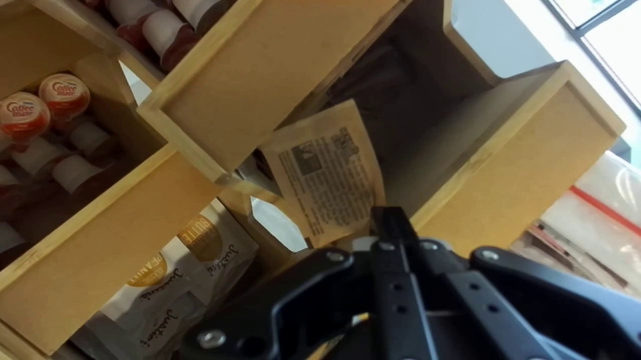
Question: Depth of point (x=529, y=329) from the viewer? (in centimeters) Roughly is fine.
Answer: 8cm

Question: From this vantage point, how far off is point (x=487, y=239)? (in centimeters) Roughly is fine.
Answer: 19cm

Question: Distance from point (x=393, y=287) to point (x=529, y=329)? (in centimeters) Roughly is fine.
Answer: 3cm

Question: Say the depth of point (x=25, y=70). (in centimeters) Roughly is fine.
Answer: 23cm

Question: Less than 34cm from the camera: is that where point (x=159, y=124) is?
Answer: yes

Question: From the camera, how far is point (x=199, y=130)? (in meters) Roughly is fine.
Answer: 0.18m

